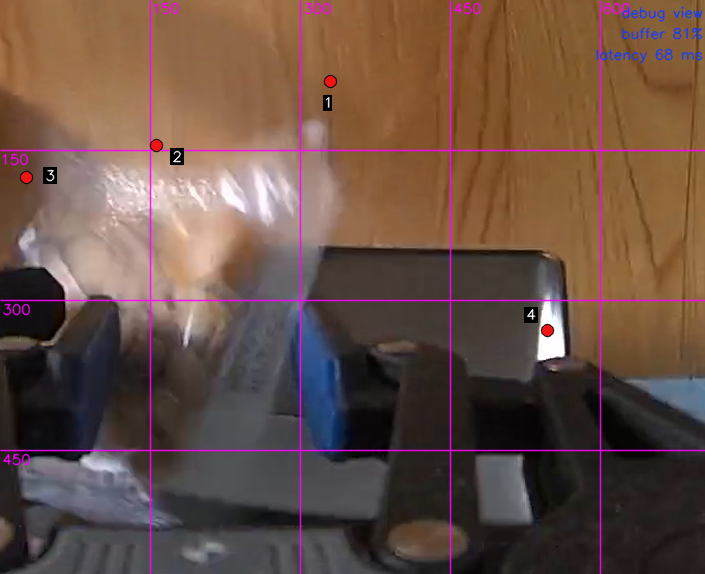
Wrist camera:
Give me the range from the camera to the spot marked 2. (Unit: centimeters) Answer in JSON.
{"value_cm": 40.3}

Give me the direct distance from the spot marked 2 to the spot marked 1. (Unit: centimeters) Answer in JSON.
{"value_cm": 10.9}

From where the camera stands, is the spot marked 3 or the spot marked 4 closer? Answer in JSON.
{"value": "spot marked 4"}

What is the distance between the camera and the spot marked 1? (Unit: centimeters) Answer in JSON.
{"value_cm": 35.6}

